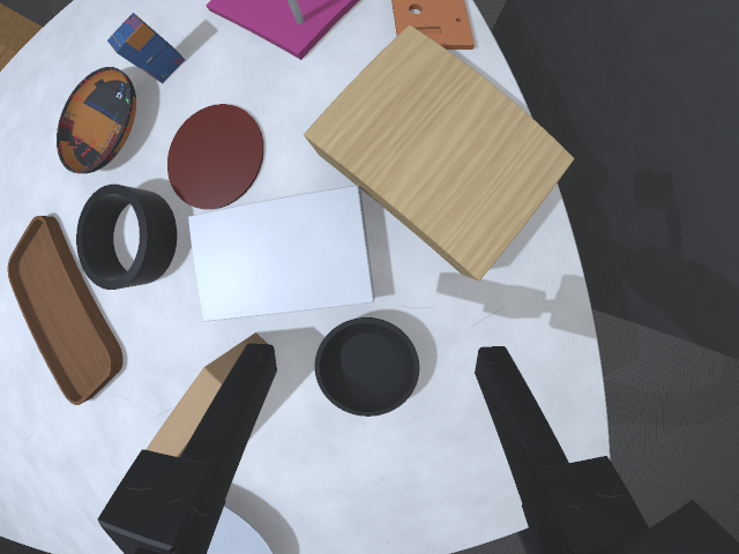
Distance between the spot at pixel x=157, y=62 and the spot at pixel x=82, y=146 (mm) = 132
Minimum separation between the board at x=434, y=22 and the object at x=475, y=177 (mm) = 12
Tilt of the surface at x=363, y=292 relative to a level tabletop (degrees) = 0
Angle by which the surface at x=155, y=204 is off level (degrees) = 90
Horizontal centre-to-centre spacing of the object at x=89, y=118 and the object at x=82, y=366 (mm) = 217
